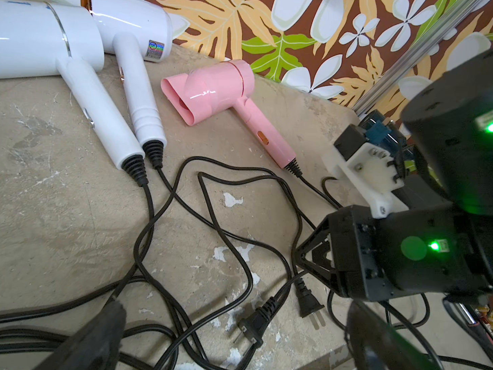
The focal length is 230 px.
<question>What left-right shift would put the TCP in line with the plug seen at (311,306)? A rough figure will do.</question>
<answer>Right by 85 millimeters.</answer>
<question>How far must I translate sideways so my jaws align with the pink blow dryer? A rough figure will do.</question>
<answer>Left by 51 millimeters.</answer>
<question>Which way should you move, and how far in each direction, so you point directly at the illegible sticker seen at (156,46)? A rough figure will do.</question>
<answer>Left by 124 millimeters; up by 111 millimeters.</answer>
<question>Robot, how far forward along the gripper's pointing direction is the illegible sticker seen at (156,46) from your fingertips? A rough figure will do.</question>
<answer>333 millimeters.</answer>
